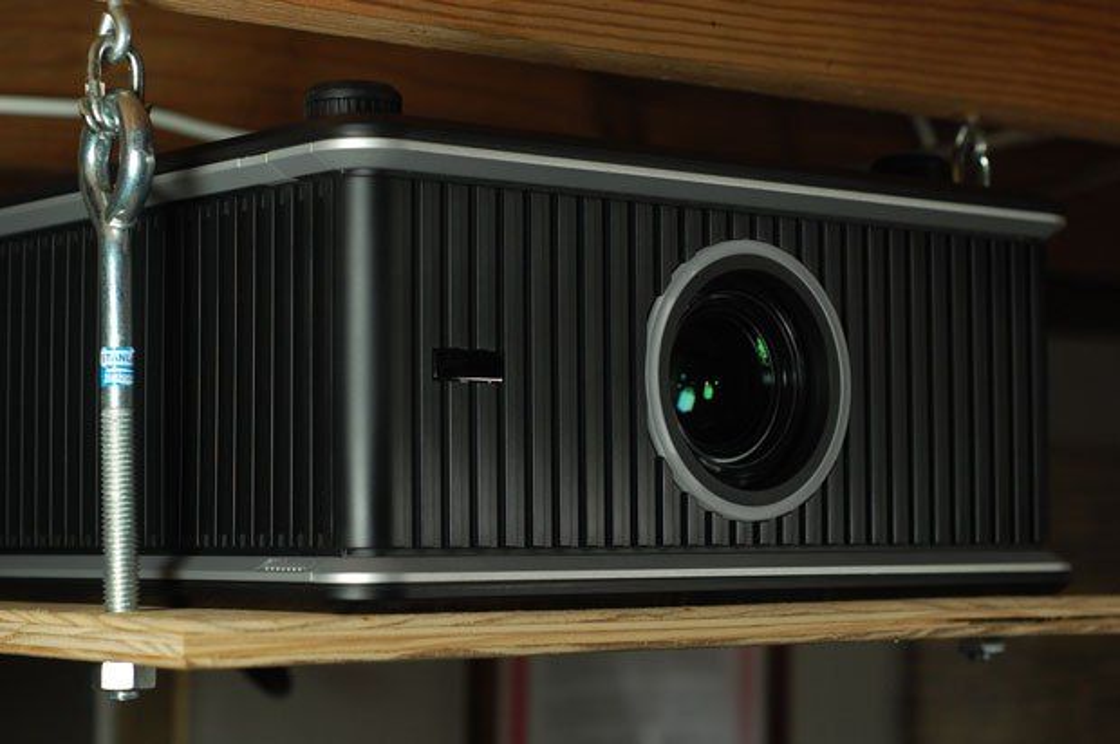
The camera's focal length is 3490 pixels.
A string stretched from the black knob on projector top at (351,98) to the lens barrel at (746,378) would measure 0.23m.
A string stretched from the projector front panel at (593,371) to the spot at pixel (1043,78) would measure 0.31m.
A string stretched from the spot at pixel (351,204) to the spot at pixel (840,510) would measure 0.28m.
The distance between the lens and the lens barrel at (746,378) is 1.54m.
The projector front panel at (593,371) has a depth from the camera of 1.45m.
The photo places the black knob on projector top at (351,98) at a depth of 1.42m.
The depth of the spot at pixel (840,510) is 1.53m.
